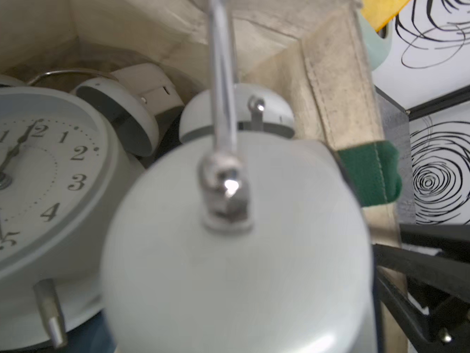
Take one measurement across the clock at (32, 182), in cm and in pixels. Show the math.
Actual span ≈ 11.8 cm
Opposite edges: (32, 87), (32, 345)
Apparent span = 345 - 87 = 258 px
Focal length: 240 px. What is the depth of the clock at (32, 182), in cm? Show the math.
Depth = focal length · actual span / apparent span = 240 · 11.8 / 258 = 11.0 cm
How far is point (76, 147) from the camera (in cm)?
11.7
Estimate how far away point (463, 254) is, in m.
0.145
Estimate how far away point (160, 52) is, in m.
0.166
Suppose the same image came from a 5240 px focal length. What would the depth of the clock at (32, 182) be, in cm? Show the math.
Depth = focal length · actual span / apparent span = 5240 · 11.8 / 258 = 239.7 cm
